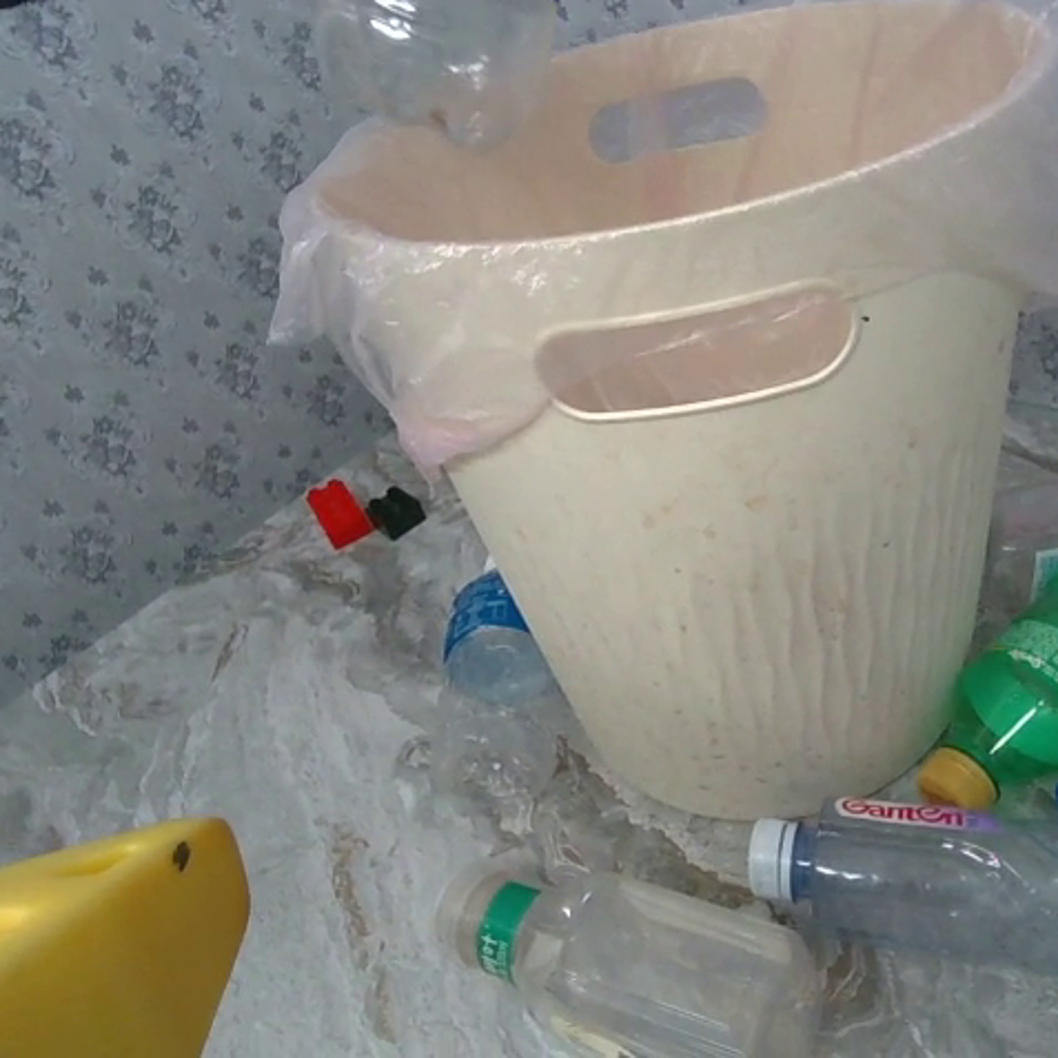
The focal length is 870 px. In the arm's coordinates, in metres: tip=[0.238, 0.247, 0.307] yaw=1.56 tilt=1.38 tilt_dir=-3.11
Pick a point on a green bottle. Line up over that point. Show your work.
Green bottle: at (1039, 693)
Spot straight below the gripper: below the picture
Gap right in the picture ≈ 0.119 m
Gap up in the picture ≈ 0.204 m
Picture right, in the arm's axes = (cos(yaw), sin(yaw)) = (cos(1.56), sin(1.56)) = (0.011, 1.000)
Picture up, in the arm's axes = (-sin(yaw), cos(yaw)) = (-1.000, 0.011)
Move = gap right × picture right + gap up × picture up = 0.119 × (0.011, 1.000) + 0.204 × (-1.000, 0.011) = (-0.203, 0.121) m
Goal = tip + move = (0.238, 0.247) + (-0.203, 0.121) = (0.035, 0.368) m
Length of the move = √((-0.203)² + 0.121²) = 0.236 m
Lined up to begin with (within 0.02 m)? 0.236 ≥ 0.02, so no
